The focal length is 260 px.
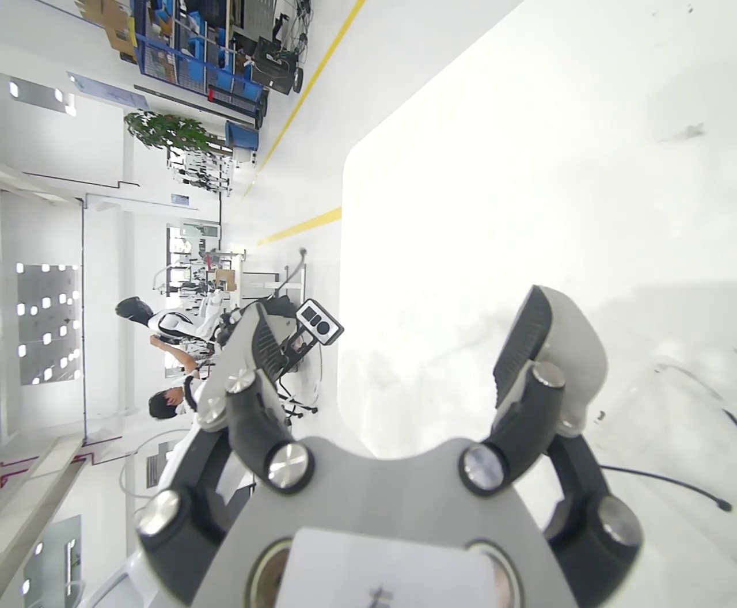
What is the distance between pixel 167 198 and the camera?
523.1cm

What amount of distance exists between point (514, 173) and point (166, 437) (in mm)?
6929

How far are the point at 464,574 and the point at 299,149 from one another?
3.61 m

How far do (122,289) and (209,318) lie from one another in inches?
162.24

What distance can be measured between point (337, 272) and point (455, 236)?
1920 millimetres

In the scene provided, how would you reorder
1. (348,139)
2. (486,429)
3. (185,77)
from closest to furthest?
1. (486,429)
2. (348,139)
3. (185,77)

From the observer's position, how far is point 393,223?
1.410 ft

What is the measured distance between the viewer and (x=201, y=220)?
557.4cm

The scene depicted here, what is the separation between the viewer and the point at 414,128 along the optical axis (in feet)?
1.28

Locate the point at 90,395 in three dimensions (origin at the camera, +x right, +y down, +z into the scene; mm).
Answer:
(-5380, 1993, 4577)

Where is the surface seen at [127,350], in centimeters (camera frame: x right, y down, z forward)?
(-496.0, 124.2, 483.7)

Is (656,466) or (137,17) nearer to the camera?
(656,466)

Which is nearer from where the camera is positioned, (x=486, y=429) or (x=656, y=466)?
(x=656, y=466)

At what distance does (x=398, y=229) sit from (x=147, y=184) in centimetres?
686.2

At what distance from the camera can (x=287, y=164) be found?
11.151 ft

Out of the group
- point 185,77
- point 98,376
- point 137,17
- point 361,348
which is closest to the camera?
point 361,348

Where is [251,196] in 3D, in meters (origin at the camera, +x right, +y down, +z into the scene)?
(-2.796, -1.779, 5.145)

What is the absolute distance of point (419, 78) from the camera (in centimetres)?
141.4

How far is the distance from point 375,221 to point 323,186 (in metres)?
2.21

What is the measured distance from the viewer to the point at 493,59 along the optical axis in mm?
286

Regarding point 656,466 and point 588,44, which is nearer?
point 656,466

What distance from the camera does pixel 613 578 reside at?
0.05 meters

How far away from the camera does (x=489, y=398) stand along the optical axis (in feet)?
0.91
